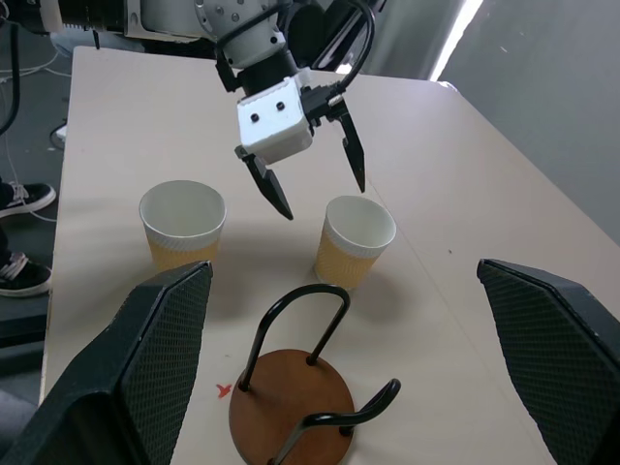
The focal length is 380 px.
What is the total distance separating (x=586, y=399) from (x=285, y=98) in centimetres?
23.3

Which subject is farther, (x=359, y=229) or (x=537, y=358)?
(x=359, y=229)

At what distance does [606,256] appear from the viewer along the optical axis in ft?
1.971

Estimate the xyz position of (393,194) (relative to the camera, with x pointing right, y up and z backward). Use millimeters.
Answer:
(128, 57, -561)

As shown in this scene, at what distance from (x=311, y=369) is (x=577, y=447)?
291 millimetres

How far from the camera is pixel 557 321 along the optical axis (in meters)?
0.071

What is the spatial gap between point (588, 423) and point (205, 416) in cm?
29.2

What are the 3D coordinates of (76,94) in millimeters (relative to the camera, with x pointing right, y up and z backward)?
(-330, 200, -543)

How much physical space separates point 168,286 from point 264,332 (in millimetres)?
179

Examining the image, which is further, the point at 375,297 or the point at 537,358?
the point at 375,297

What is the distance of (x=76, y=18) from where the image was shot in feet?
0.918

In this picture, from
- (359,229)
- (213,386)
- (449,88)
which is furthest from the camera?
(449,88)

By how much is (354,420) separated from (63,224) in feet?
1.157

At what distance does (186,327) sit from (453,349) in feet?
1.263

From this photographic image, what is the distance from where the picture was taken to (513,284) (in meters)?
0.086

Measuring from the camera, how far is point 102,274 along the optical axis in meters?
0.364

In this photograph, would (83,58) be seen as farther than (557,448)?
Yes

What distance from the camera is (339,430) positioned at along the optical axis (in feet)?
1.025

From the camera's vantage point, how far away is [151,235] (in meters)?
0.318

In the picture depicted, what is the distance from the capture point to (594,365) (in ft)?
0.206

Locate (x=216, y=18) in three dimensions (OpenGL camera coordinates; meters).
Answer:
(-0.064, 0.154, -0.272)

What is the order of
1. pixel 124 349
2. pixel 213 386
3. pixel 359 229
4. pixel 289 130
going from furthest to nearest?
pixel 359 229, pixel 213 386, pixel 289 130, pixel 124 349

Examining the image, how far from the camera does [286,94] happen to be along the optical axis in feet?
0.843
